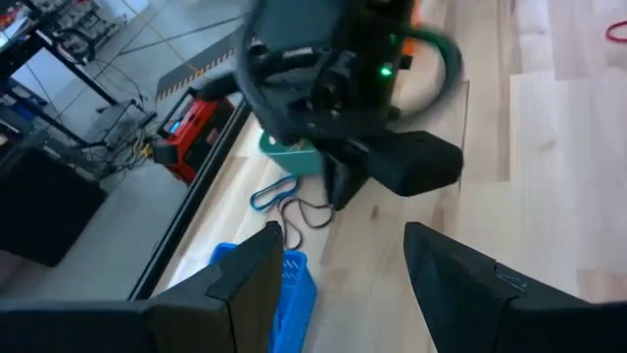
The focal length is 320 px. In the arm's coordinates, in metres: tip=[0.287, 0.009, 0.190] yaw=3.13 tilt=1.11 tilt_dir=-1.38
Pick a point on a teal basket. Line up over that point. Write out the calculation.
Teal basket: pixel (299, 158)
Where the gripper would land: below the picture
Offset right in the picture ≈ -0.093 m
Offset up in the picture ≈ 0.210 m
Picture right, in the arm's axes = (cos(yaw), sin(yaw)) = (cos(3.13), sin(3.13)) = (-1.000, 0.012)
Picture up, in the arm's axes = (-sin(yaw), cos(yaw)) = (-0.012, -1.000)
Move = offset right * picture right + offset up * picture up = -0.093 * (-1.000, 0.012) + 0.210 * (-0.012, -1.000) = (0.090, -0.211) m
Target = tip + move = (0.287, 0.009) + (0.090, -0.211) = (0.377, -0.202) m
Length of the move = sqrt(0.090^2 + (-0.211)^2) = 0.229 m
Already lined up (within 0.02 m)? 0.229 >= 0.02, so no
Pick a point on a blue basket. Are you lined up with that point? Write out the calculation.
Blue basket: pixel (299, 290)
Where the gripper would land: below the picture
Offset right in the picture ≈ -0.091 m
Offset up in the picture ≈ 0.052 m
Picture right, in the arm's axes = (cos(yaw), sin(yaw)) = (cos(3.13), sin(3.13)) = (-1.000, 0.012)
Picture up, in the arm's axes = (-sin(yaw), cos(yaw)) = (-0.012, -1.000)
Move = offset right * picture right + offset up * picture up = -0.091 * (-1.000, 0.012) + 0.052 * (-0.012, -1.000) = (0.090, -0.053) m
Target = tip + move = (0.287, 0.009) + (0.090, -0.053) = (0.377, -0.044) m
Length of the move = sqrt(0.090^2 + (-0.053)^2) = 0.104 m
Lined up (within 0.02 m)? 0.104 >= 0.02, so no
